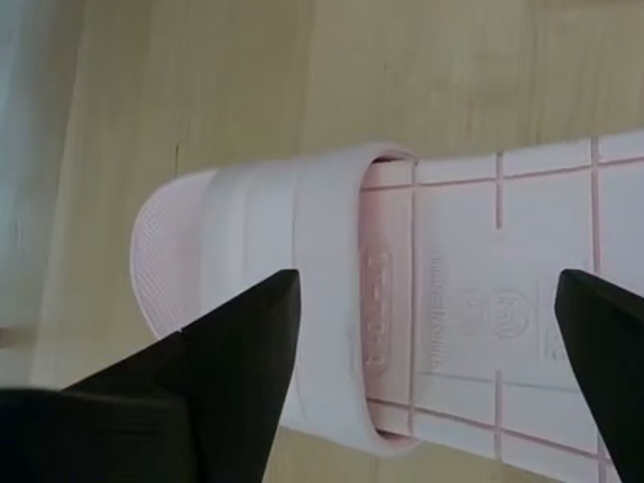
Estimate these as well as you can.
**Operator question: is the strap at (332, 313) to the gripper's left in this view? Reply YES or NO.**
YES.

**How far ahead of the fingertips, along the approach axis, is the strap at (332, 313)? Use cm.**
2.8

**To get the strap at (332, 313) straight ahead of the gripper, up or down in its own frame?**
down

